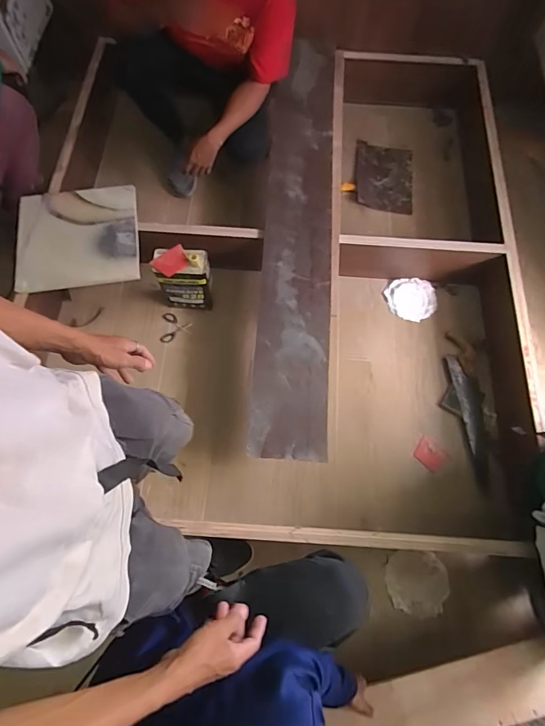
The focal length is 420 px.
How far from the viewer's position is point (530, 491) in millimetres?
1179

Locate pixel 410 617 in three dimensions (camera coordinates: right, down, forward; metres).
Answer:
(0.392, 0.726, 1.190)

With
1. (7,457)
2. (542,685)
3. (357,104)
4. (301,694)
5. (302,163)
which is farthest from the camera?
(357,104)

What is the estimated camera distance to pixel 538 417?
122.7cm

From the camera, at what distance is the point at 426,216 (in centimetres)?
205.3

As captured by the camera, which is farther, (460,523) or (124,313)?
(124,313)

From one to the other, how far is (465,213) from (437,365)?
3.097 ft

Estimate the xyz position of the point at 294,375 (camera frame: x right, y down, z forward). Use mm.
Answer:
(67, 37, 1264)

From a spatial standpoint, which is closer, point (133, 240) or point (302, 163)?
point (133, 240)

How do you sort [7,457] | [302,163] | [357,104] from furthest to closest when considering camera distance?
1. [357,104]
2. [302,163]
3. [7,457]

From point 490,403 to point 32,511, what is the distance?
1418 millimetres

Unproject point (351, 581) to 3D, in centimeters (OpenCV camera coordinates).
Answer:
(15.8, 43.7, 83.4)

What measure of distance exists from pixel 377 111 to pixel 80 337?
199.6 centimetres

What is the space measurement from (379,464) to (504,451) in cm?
37.8

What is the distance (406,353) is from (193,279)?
796mm

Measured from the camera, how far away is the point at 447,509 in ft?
4.089

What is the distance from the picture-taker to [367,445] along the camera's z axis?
55.25 inches

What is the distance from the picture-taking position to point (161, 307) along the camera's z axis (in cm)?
157.3

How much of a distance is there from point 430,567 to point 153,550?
0.974m

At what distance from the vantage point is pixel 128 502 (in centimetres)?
50.8

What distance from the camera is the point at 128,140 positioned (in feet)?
5.863

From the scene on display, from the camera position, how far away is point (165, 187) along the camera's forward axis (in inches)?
71.77
